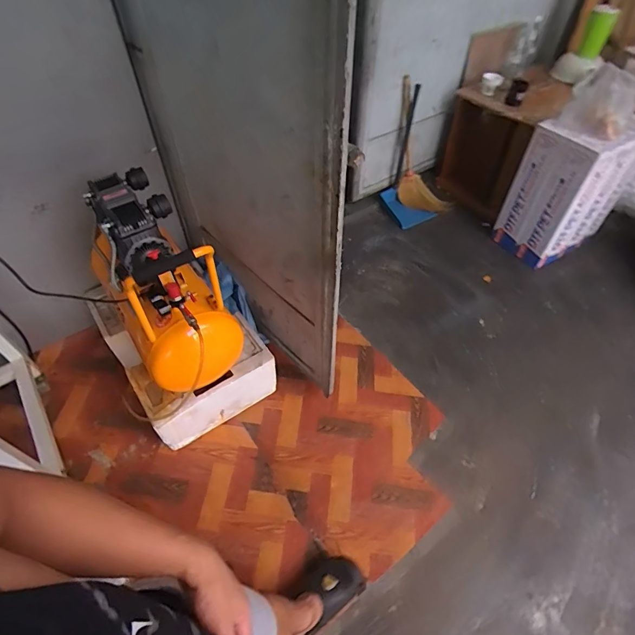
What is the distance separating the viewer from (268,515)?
4.342 ft

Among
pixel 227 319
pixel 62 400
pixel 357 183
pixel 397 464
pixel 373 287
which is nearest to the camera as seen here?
pixel 227 319

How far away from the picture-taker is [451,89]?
2.359 metres

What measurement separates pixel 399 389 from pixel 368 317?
1.519 feet

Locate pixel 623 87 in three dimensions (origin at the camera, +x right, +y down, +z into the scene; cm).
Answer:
(124.4, -93.4, 160.8)

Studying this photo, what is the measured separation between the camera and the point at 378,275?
7.059ft

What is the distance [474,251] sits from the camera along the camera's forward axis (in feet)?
7.696

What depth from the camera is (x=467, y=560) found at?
1275mm

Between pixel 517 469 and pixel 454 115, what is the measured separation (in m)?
2.099

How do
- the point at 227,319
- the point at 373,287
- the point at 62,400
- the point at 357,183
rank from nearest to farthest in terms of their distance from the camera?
the point at 227,319, the point at 62,400, the point at 373,287, the point at 357,183

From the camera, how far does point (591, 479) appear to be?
4.793 ft

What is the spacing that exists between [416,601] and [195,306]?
43.89 inches

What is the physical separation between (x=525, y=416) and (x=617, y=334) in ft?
2.571

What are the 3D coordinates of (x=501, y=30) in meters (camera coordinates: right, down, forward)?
(1.022, -1.589, 2.193)

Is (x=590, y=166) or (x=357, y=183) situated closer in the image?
(x=590, y=166)

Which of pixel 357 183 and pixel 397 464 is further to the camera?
pixel 357 183

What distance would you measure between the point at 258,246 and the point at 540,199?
1533 mm

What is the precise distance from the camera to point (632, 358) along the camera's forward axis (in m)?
1.836

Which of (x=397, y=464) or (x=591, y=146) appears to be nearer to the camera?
(x=397, y=464)

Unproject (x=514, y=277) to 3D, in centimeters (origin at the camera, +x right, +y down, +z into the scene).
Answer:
(104.9, -21.2, 211.1)

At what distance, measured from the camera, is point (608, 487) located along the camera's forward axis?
1.450 m

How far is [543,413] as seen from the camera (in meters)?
1.613

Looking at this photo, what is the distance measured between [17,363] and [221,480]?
0.889 meters
